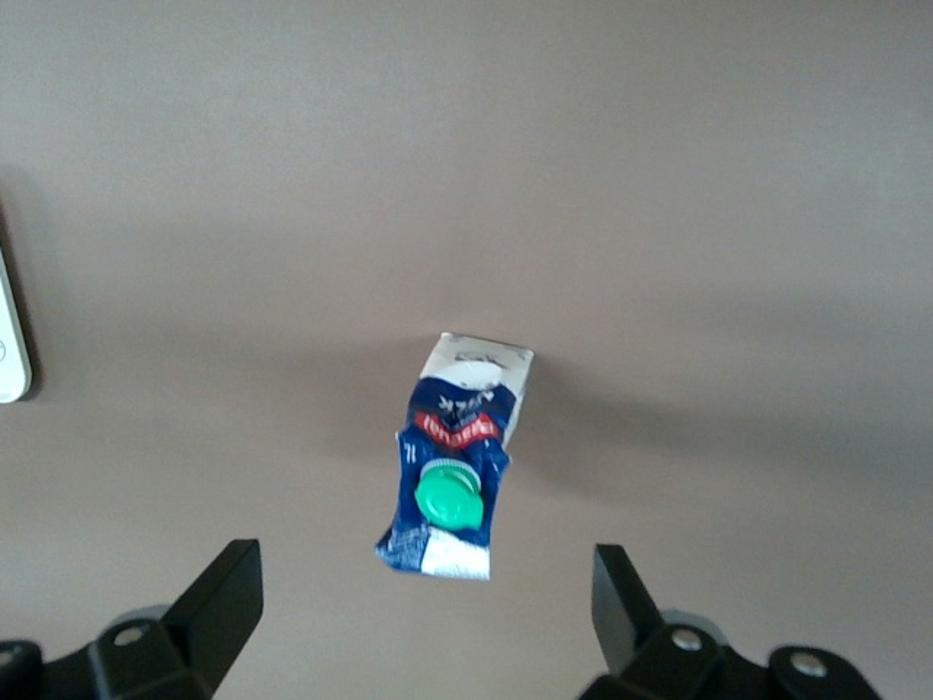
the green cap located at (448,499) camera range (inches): 10.9
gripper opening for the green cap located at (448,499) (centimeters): 3.2
